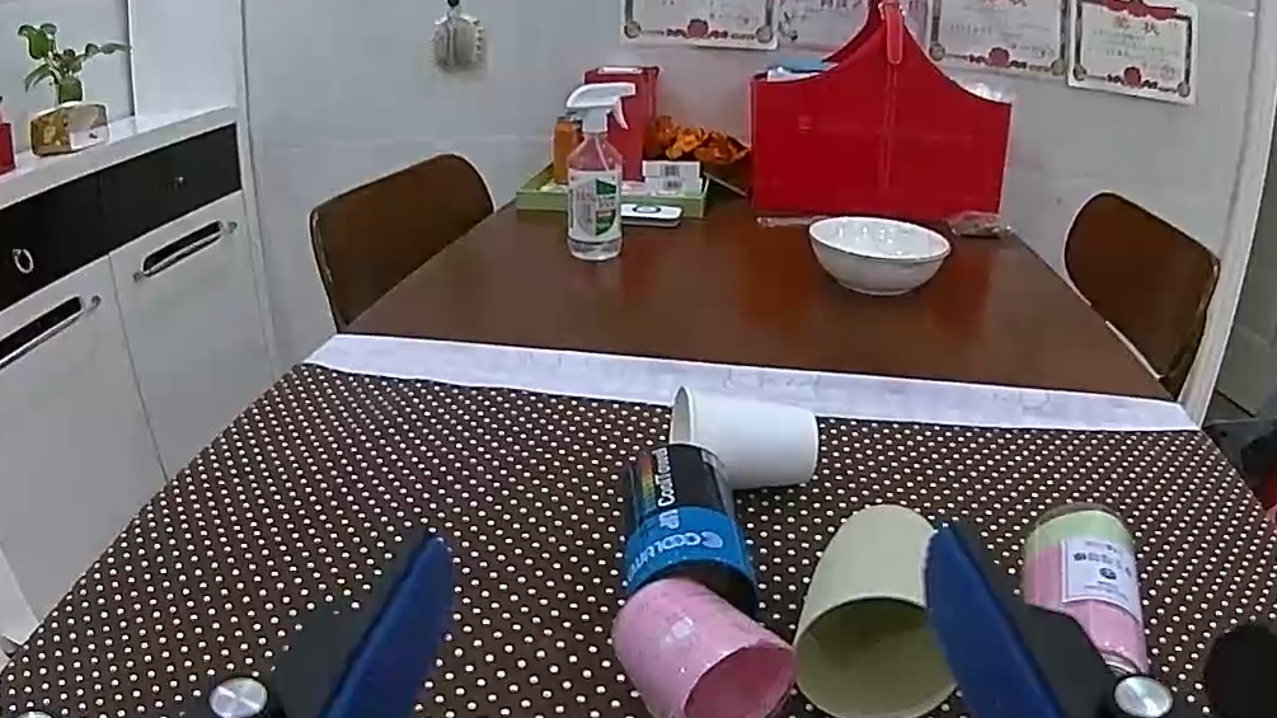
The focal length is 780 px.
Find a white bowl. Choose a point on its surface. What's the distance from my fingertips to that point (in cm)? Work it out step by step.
Where the fingertips would meet: at (683, 541), depth: about 13.1 cm
White bowl: at (879, 254), depth: about 84.6 cm
Forward = object depth - fingertip depth = 84.6 - 13.1 = 71.5 cm
Right of the fingertips: about 21.6 cm
Down from the fingertips: about -12.7 cm
Distance = sqrt(forward^2 + right^2 + down^2) = sqrt(71.5^2 + 21.6^2 + (-12.7)^2) = 75.8 cm
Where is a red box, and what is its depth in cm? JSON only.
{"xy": [879, 140], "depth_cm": 117.8}
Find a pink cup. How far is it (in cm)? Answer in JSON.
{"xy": [712, 661], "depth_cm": 30.7}
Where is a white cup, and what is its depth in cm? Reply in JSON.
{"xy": [746, 432], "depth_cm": 49.3}
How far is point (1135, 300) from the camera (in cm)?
102.4
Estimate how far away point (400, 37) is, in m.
1.385
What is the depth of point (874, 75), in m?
1.137
